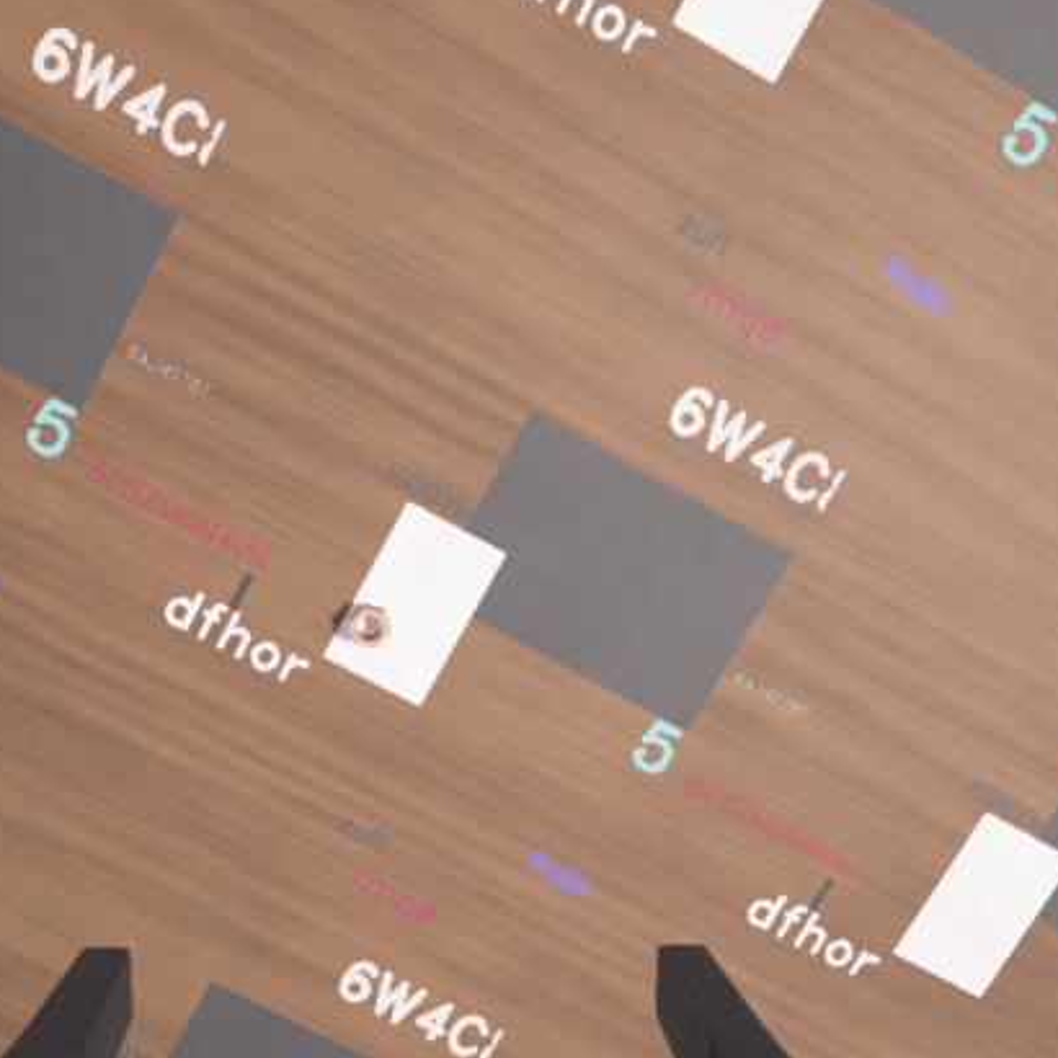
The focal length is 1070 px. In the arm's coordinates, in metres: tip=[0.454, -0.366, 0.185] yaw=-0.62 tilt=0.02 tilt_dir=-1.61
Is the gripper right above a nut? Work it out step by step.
Nut: at (370, 638)
Going straight down, the gripper lands at: (387, 629)
Gap right in the image: about -0.006 m
Gap up in the image: about -0.003 m
Image right, in the arm's axes = (cos(yaw), sin(yaw)) = (cos(-0.62), sin(-0.62)) = (0.814, -0.581)
Image up, in the arm's axes = (-sin(yaw), cos(yaw)) = (0.581, 0.814)
Move = gap right * image right + gap up * image up = -0.006 * (0.814, -0.581) + (-0.003) * (0.581, 0.814) = (-0.007, 0.001) m
Goal = tip + move = (0.454, -0.366) + (-0.007, 0.001) = (0.447, -0.365) m
Distance to move = sqrt((-0.007)^2 + 0.001^2) = 0.007 m
Lined up (within 0.02 m)? 0.007 < 0.02, so yes
